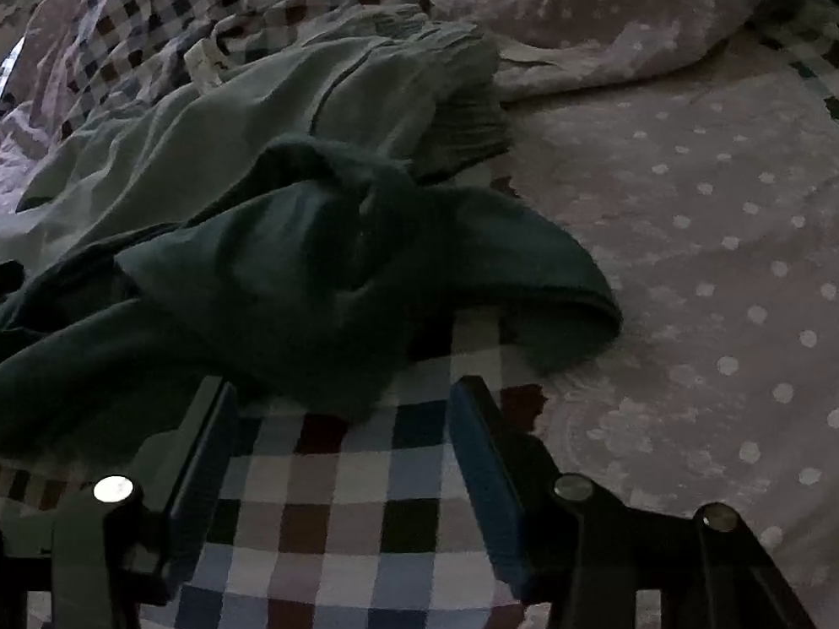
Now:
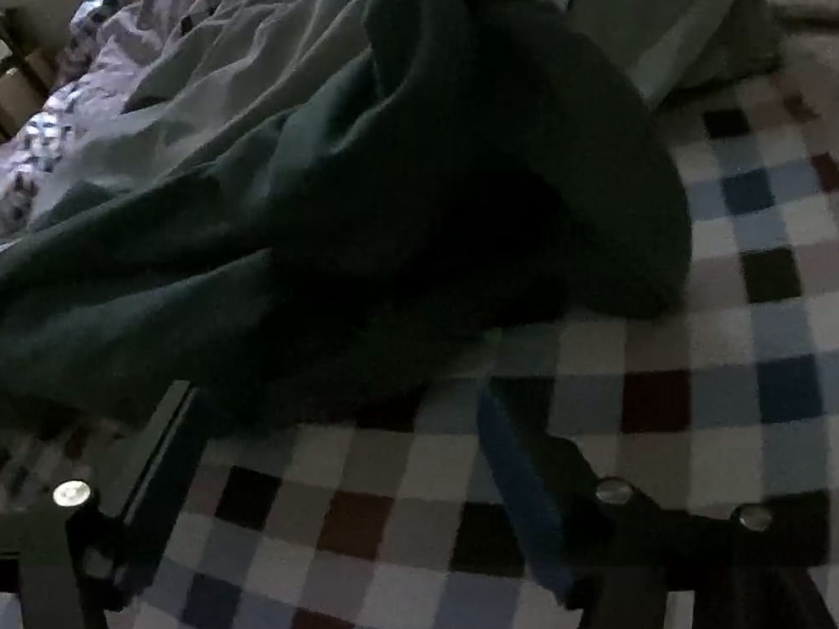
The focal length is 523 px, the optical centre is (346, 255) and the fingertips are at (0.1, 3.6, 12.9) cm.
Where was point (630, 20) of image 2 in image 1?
[358, 136]
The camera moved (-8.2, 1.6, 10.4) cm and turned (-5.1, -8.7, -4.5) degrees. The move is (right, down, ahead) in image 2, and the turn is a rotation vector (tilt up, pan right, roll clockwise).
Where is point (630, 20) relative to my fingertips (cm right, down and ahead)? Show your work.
Same point in image 1: (358, 136)
Lens distortion: too large to triangulate
Estimated depth: about 21.6 cm
Right of the camera: about 14.4 cm
Down from the camera: about -11.9 cm
Offset = (right, down, depth) - fingertips = (14.4, -11.9, 21.6) - (0.1, 3.6, 12.9) = (14.3, -15.5, 8.7) cm
Between the fingers? no
